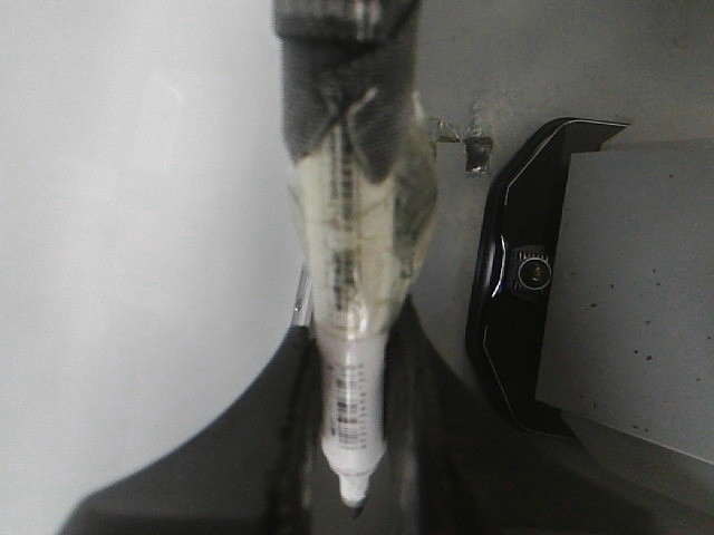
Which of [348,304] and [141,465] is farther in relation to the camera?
[141,465]

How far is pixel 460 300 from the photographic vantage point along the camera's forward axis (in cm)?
96.4

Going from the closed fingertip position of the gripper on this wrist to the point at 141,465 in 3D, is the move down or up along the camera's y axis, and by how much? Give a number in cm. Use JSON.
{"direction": "down", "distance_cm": 7.7}

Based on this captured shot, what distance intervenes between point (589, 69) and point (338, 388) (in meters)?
0.990

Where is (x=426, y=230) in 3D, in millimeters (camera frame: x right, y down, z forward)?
(14, -3, 108)

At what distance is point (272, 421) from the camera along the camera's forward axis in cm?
7.7

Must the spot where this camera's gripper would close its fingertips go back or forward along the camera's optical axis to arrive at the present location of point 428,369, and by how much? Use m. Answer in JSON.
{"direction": "back", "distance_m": 0.023}

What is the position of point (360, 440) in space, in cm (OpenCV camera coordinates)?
(0.1, 4.2, 11.8)

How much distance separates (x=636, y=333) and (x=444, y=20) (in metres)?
0.634

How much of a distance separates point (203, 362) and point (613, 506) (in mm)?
255

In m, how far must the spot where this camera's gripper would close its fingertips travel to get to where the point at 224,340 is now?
0.187

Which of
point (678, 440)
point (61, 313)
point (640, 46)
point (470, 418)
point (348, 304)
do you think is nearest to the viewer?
point (470, 418)

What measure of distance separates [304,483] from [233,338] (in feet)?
0.696

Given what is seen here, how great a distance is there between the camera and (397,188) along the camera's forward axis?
0.096m

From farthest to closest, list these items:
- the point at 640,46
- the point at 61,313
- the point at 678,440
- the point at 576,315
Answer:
the point at 640,46 > the point at 576,315 > the point at 678,440 > the point at 61,313

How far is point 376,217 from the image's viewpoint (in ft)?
0.313

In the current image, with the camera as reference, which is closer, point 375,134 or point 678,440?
point 375,134

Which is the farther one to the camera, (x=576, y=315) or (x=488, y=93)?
(x=488, y=93)

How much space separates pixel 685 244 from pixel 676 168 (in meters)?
0.086

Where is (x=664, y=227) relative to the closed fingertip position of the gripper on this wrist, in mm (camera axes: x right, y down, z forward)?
(320, -51, 462)

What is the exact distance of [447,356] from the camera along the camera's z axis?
3.165 ft

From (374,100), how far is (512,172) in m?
0.865

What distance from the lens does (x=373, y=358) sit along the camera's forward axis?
10.7 centimetres

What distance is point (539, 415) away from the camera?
0.825 meters

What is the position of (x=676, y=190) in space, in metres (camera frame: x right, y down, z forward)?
(0.329, -0.056, 0.572)

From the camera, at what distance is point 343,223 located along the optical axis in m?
0.094

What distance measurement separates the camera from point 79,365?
26.8 centimetres
